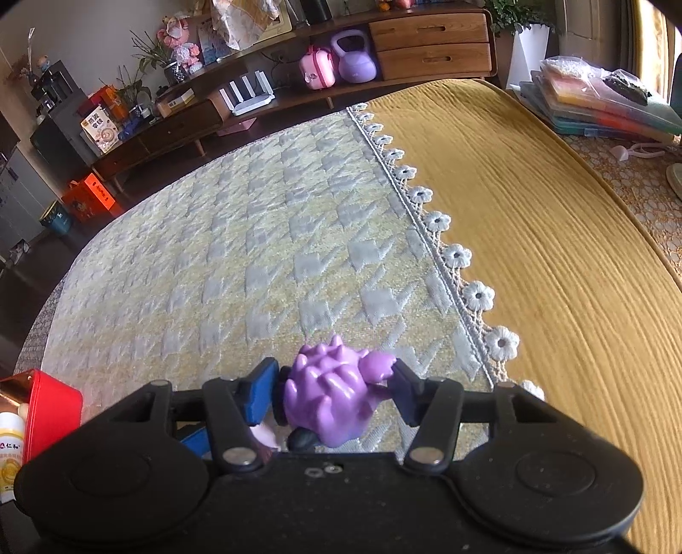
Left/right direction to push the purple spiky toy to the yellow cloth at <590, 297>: right.
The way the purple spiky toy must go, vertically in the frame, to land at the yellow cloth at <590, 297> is up.
